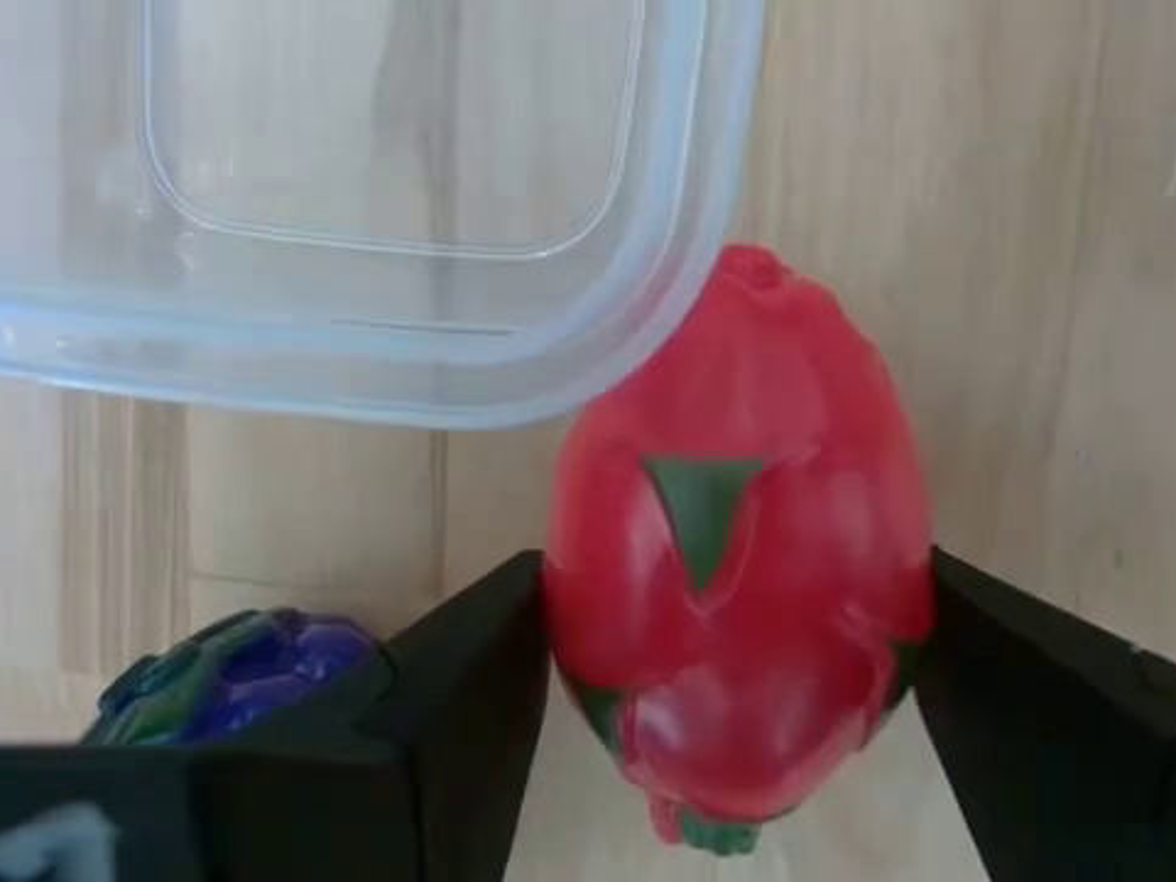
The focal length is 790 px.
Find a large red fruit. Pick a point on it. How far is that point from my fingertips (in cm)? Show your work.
Where the fingertips would meet: pixel (727, 577), depth ≈ 10.9 cm
Large red fruit: pixel (738, 589), depth ≈ 8.4 cm
Forward = object depth − fingertip depth = 8.4 − 10.9 = -2.5 cm
Right of the fingertips ≈ -0.1 cm
Down from the fingertips ≈ -0.3 cm
Total distance = √(forward² + right² + down²) = √((-2.5)² + (-0.1)² + (-0.3)²) = 2.5 cm
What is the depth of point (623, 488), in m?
0.086
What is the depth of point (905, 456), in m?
0.091
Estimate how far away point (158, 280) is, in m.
0.134
